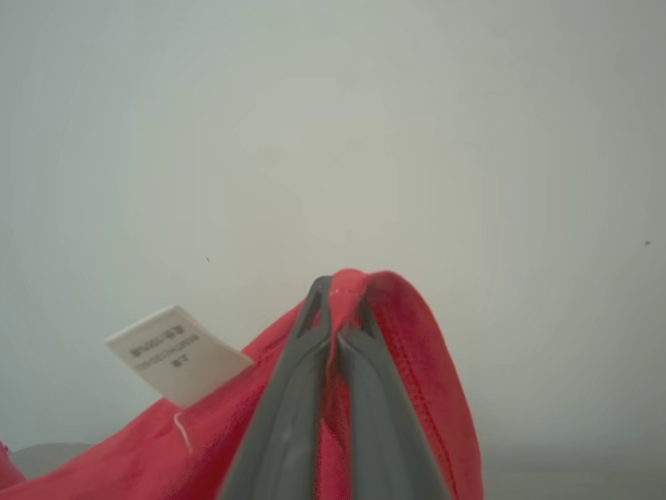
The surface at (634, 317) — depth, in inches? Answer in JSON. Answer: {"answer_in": 14.7}
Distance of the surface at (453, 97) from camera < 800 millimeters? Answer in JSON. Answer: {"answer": true}
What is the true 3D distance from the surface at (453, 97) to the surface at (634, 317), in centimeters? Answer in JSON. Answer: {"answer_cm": 33.9}
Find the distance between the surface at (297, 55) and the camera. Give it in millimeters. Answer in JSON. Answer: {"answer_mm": 458}
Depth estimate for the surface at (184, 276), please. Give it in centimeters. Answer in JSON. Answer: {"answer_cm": 57.0}
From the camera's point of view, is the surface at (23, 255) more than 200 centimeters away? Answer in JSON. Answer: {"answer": false}
